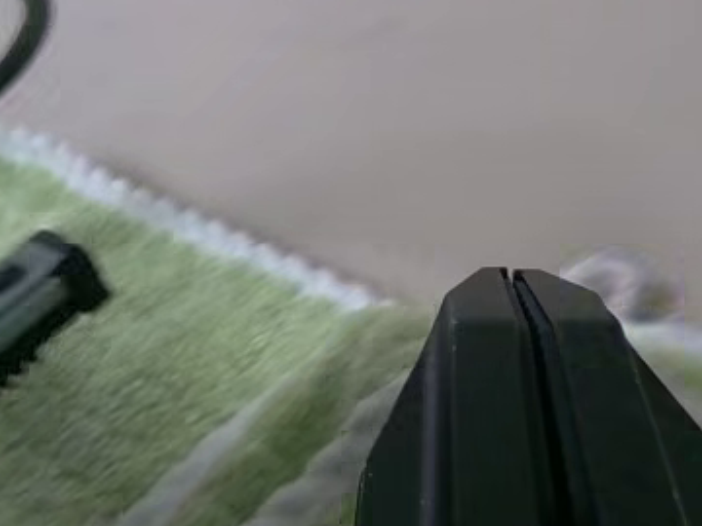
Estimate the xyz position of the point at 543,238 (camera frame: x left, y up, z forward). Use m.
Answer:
(-0.043, 0.005, 0.170)

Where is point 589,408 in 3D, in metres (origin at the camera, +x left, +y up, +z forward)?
(-0.021, -0.013, 0.066)

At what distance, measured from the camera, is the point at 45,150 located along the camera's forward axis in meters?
0.259

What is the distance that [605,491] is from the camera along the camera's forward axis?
2.36 inches

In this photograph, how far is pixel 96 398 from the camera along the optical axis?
17.6 centimetres

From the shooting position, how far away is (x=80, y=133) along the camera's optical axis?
0.883 ft

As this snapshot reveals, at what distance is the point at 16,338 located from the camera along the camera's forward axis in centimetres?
12.1

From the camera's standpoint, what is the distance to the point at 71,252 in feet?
0.430

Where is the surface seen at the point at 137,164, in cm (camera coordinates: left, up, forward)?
(6.6, 3.1, 24.6)

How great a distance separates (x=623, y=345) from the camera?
0.072m

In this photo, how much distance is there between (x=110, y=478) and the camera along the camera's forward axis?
158 millimetres

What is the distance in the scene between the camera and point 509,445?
0.204 feet
